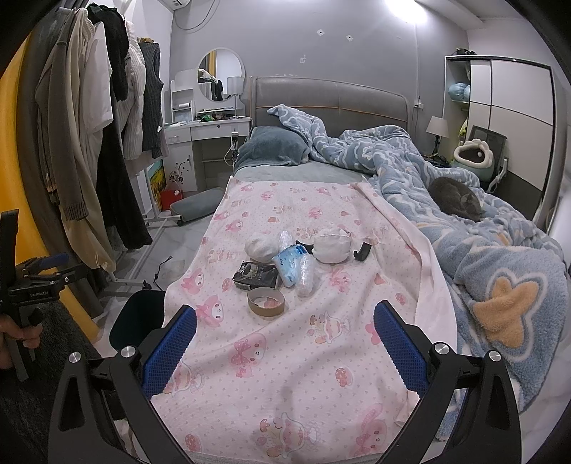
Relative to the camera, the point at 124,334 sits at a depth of 45 centimeters.
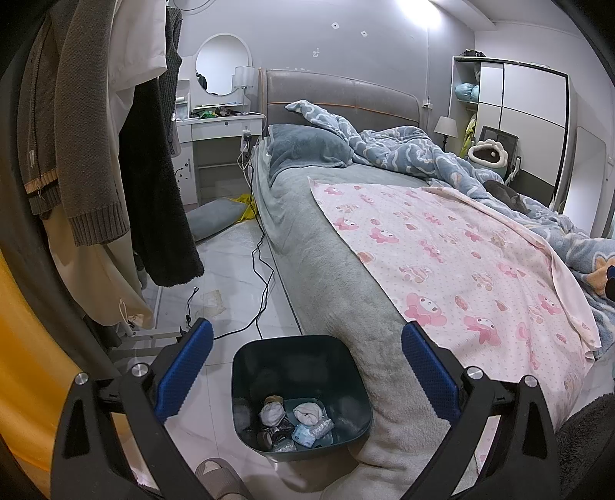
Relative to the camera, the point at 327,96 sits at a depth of 152 centimeters.
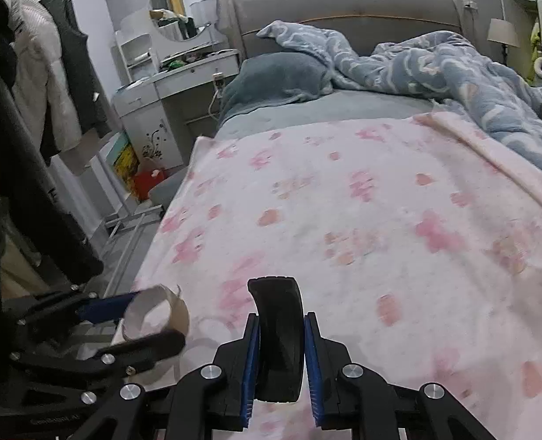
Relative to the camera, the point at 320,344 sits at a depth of 9 centimeters.
